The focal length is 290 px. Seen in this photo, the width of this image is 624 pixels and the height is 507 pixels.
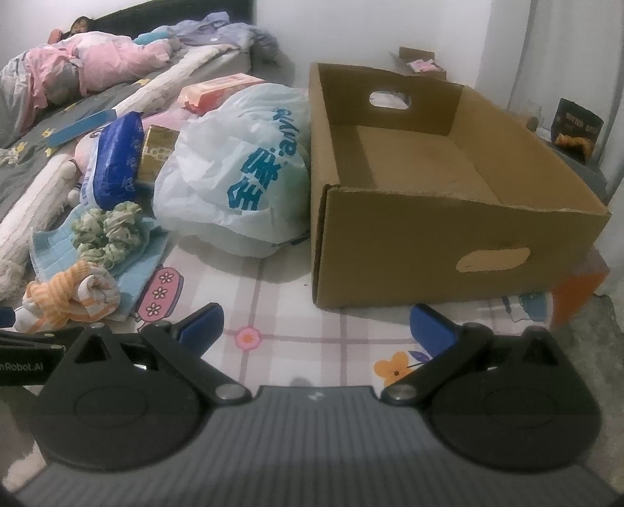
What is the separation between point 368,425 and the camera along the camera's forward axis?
4.7cm

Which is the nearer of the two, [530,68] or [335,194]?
[335,194]

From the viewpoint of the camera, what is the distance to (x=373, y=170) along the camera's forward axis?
15.00 inches

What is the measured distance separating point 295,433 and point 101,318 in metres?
0.23

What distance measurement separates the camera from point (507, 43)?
1015 millimetres

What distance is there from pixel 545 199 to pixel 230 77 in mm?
645

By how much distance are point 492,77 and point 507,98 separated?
16.2 centimetres

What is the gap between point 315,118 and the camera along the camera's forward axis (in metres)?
0.24

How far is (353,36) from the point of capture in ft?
5.08

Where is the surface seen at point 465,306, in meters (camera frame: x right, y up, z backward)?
(0.137, -0.062, -0.237)

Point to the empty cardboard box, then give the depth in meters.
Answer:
[428,218], 0.165 meters

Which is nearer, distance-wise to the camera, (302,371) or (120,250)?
(302,371)

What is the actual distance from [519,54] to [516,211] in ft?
5.37

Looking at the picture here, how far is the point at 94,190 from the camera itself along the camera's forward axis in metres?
0.23

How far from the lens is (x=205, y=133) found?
0.22 metres

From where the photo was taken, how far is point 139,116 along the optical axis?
10.84 inches

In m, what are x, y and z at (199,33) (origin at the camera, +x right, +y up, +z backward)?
(-0.693, 1.217, -1.296)

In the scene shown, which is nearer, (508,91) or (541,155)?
(541,155)
